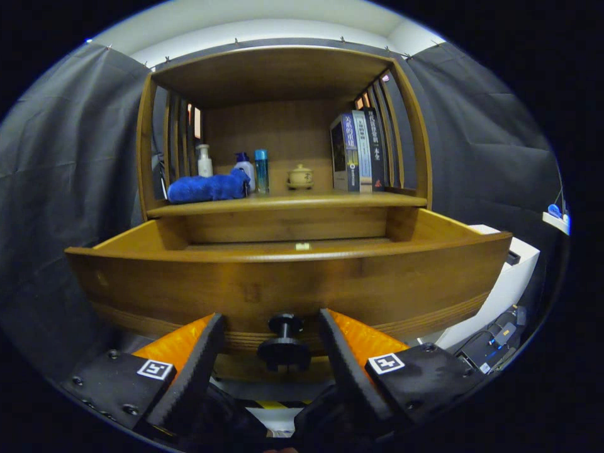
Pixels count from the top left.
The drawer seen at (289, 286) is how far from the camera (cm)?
14.8cm.
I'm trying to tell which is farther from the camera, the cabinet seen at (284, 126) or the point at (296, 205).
The cabinet seen at (284, 126).
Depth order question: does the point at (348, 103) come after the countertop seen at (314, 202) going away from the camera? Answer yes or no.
Yes.
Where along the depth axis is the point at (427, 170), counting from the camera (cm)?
31.2cm.
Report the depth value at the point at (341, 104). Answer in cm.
60.9cm.
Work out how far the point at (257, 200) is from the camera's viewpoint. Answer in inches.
14.7in.
